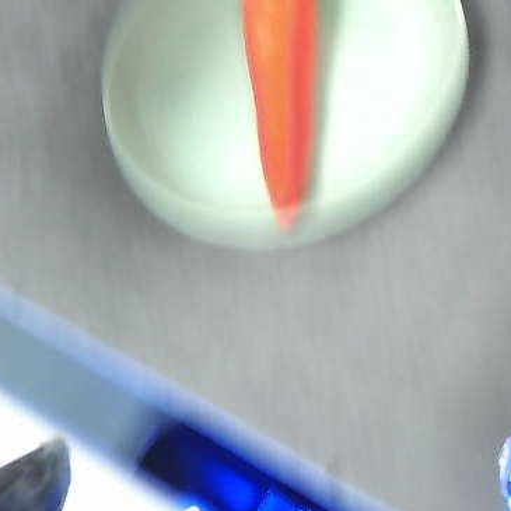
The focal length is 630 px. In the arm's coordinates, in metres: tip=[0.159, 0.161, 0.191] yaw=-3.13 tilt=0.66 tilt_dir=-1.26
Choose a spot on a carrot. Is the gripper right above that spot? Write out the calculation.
Carrot: at (277, 27)
Where the gripper would land: (373, 481)
Offset right in the picture ~ -0.043 m
Offset up in the picture ~ 0.239 m
Picture right, in the arm's axes = (cos(yaw), sin(yaw)) = (cos(-3.13), sin(-3.13)) = (-1.000, -0.012)
Picture up, in the arm's axes = (-sin(yaw), cos(yaw)) = (0.012, -1.000)
Move = offset right * picture right + offset up * picture up = -0.043 * (-1.000, -0.012) + 0.239 * (0.012, -1.000) = (0.046, -0.238) m
Target = tip + move = (0.159, 0.161) + (0.046, -0.238) = (0.205, -0.077) m
Distance to move = sqrt(0.046**2 + (-0.238)**2) = 0.242 m
Lined up (within 0.02 m)? 0.242 >= 0.02, so no
